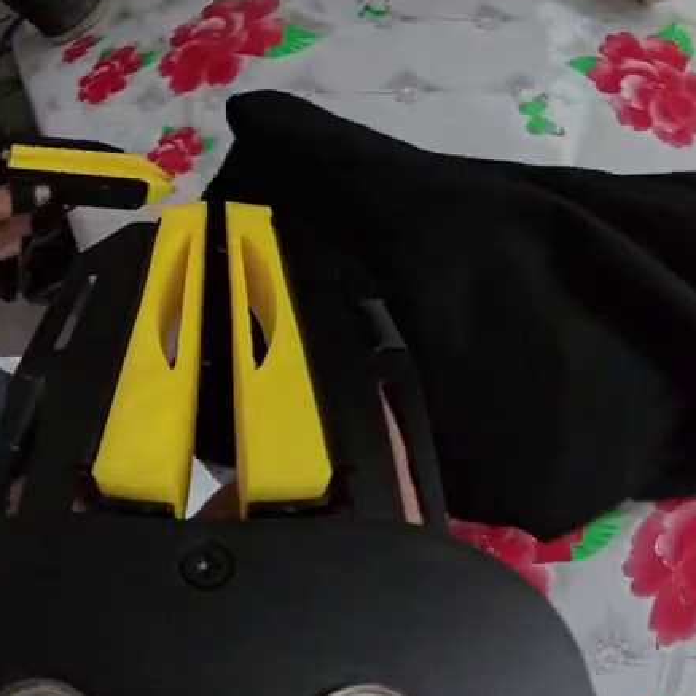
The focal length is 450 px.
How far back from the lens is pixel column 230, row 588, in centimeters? About 5.1 cm.
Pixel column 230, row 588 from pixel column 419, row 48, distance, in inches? Approximately 20.9 in.
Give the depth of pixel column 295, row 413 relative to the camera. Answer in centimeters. It's about 7.5 cm away.
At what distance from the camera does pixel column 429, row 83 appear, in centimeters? Pixel column 429, row 83 sits about 42.6 cm away.
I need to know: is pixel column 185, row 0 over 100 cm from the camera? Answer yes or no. no
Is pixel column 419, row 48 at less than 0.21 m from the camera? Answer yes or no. no
